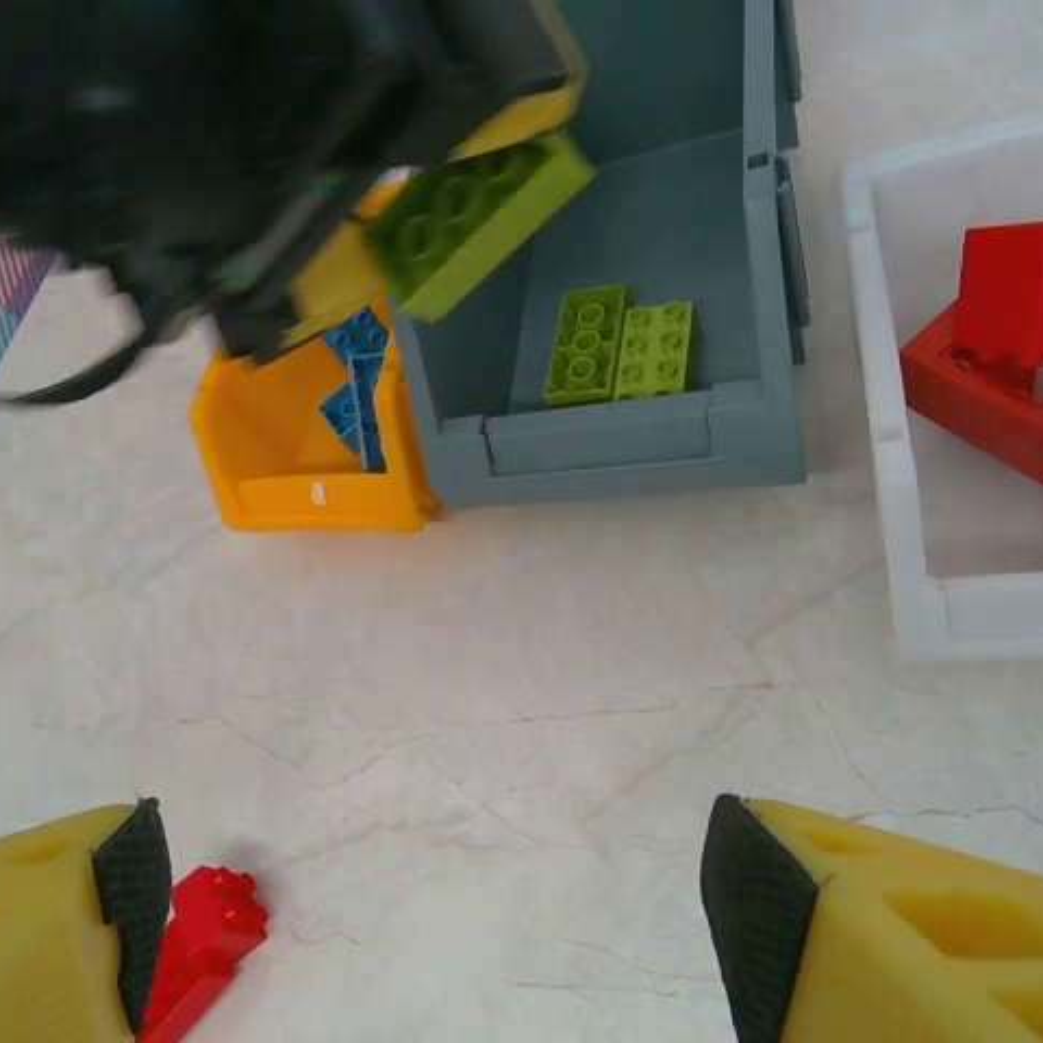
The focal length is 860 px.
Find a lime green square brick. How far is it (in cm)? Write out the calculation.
Pixel: (457, 222)
Opposite edges: (391, 282), (552, 132)
Size in the image = sqrt((552 - 391)^2 + (282 - 132)^2) = 220 px
Physical size ≈ 6.1 cm
Depth = focal length * physical size / size in the image = 860 * 6.1 / 220 = 23.8 cm
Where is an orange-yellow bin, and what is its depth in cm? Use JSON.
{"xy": [244, 403], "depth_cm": 45.8}
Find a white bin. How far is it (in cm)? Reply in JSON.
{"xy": [987, 585], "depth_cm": 26.1}
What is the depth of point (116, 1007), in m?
0.080
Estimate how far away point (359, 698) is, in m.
0.401
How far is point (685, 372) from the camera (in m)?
0.379
